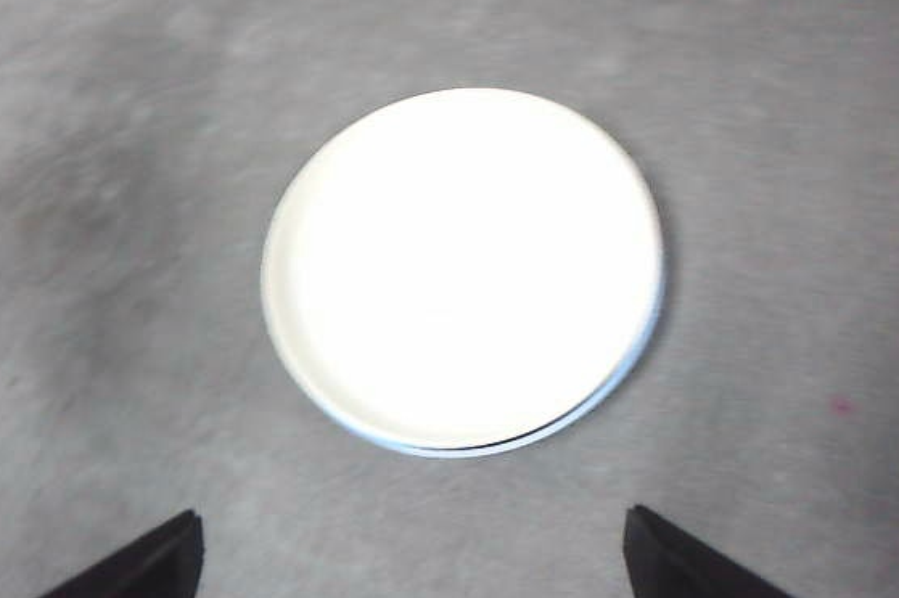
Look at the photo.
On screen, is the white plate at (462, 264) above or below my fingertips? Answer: above
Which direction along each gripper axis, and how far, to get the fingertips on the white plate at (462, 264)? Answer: right 27 mm, down 26 mm, forward 295 mm
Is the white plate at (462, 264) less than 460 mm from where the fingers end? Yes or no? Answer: yes
